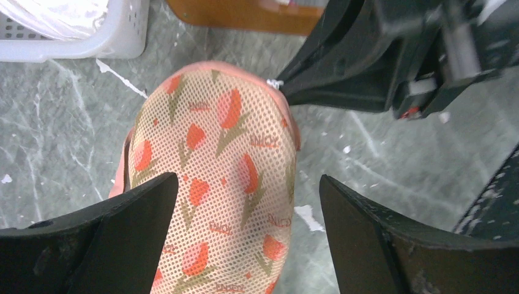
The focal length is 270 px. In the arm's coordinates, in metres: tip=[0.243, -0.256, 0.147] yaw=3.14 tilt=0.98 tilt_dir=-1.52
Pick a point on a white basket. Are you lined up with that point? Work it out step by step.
White basket: pixel (33, 44)
Going straight down, the gripper lands at: (253, 178)
Error right in the picture ≈ -0.173 m
Error up in the picture ≈ 0.102 m
Picture right, in the arm's axes = (cos(yaw), sin(yaw)) = (cos(3.14), sin(3.14)) = (-1.000, 0.002)
Picture up, in the arm's axes = (-sin(yaw), cos(yaw)) = (-0.002, -1.000)
Move = error right × picture right + error up × picture up = -0.173 × (-1.000, 0.002) + 0.102 × (-0.002, -1.000) = (0.173, -0.102) m
New position = tip + move = (0.243, -0.256) + (0.173, -0.102) = (0.416, -0.358) m
Distance to move = √(0.173² + (-0.102)²) = 0.201 m
Lined up (within 0.02 m)? 0.201 ≥ 0.02, so no
